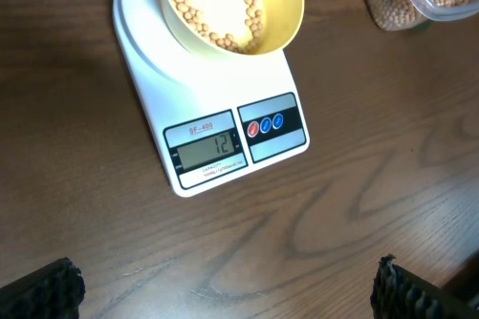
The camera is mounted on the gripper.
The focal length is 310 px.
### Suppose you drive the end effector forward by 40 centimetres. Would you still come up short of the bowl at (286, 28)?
Nope

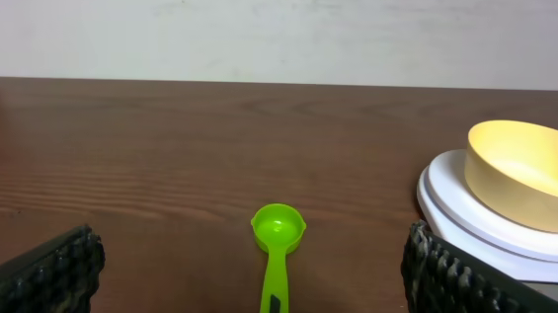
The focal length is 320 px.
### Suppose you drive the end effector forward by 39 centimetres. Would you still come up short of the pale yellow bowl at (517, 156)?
Nope

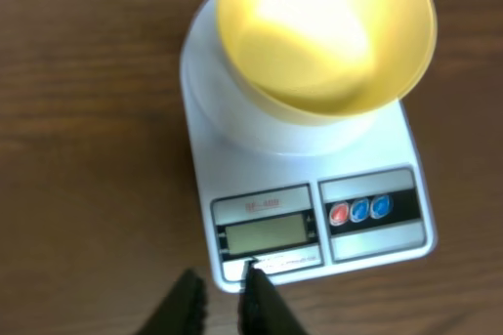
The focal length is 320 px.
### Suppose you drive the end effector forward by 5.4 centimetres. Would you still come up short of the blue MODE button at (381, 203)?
Yep

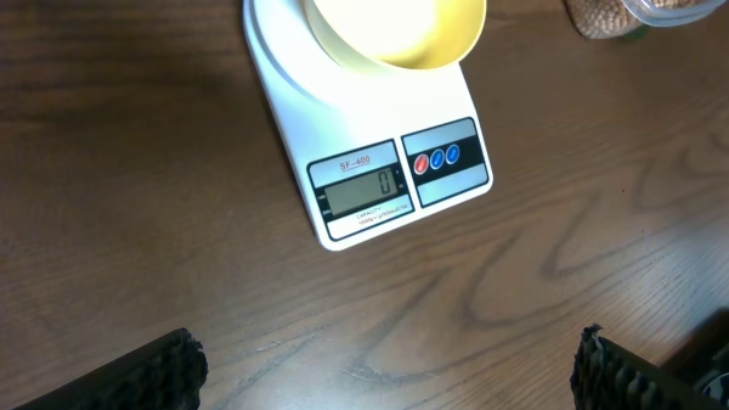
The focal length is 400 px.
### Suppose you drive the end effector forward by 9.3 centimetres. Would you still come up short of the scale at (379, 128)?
Yep

